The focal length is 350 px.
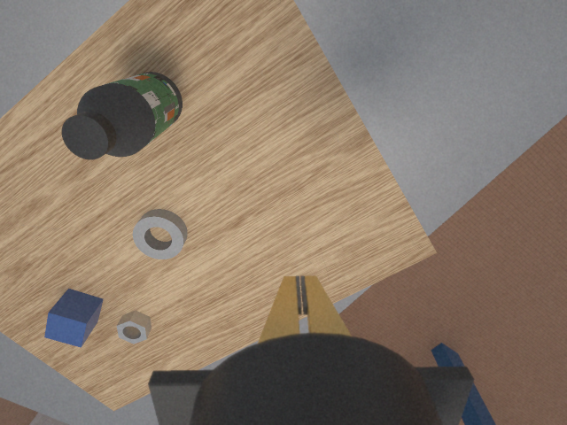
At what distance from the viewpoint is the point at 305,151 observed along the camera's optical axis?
1.247 feet

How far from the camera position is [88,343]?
0.52m

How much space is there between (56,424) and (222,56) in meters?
1.83

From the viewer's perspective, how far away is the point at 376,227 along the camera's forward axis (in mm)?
424

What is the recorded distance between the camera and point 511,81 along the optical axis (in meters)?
0.35

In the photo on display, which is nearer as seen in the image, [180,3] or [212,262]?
[180,3]

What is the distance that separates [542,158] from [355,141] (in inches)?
49.44

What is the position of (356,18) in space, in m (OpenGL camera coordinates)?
(0.067, 0.179, -0.322)

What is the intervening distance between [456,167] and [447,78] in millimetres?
98

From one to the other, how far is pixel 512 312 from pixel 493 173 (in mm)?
1562

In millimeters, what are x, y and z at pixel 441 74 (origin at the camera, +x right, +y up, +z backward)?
(156, 136, -344)

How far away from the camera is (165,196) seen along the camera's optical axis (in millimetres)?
406

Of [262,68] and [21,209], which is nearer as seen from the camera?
[262,68]

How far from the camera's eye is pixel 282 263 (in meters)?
0.45

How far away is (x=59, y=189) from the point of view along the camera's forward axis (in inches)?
15.85

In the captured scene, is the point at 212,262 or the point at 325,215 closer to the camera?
the point at 325,215

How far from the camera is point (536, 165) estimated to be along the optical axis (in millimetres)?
1286
